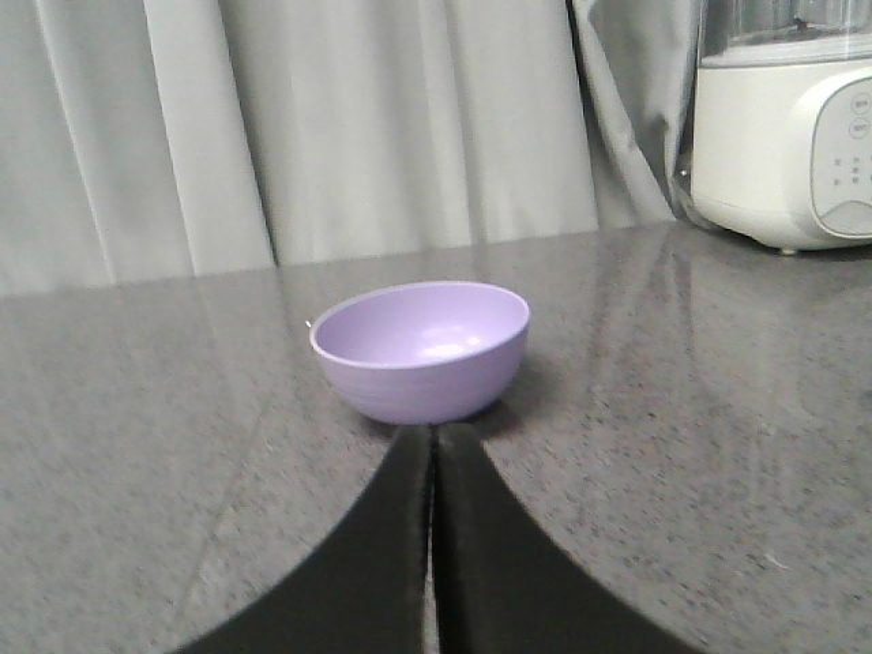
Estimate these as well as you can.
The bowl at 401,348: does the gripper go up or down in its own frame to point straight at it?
down

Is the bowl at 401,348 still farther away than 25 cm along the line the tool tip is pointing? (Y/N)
Y

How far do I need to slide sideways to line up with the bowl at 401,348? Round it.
left: 2 cm

